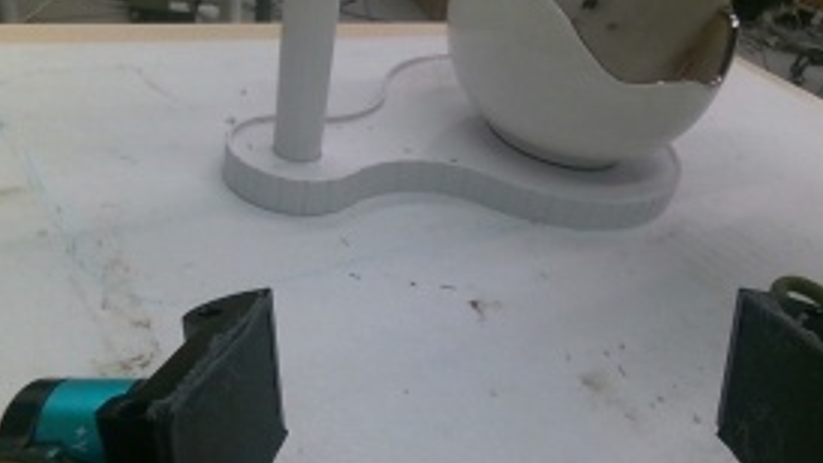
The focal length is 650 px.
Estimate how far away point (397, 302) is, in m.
0.240
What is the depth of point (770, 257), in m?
0.339
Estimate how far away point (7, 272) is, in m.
0.205
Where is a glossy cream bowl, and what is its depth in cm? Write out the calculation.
Pixel: (587, 121)
Opposite edges: (451, 50), (714, 97)
Span in pixels = sqrt((714 - 451)^2 + (97 - 50)^2) = 267 px
Actual span: about 12.1 cm
Distance = focal length * actual span / span in pixels = 650 * 12.1 / 267 = 29.5 cm
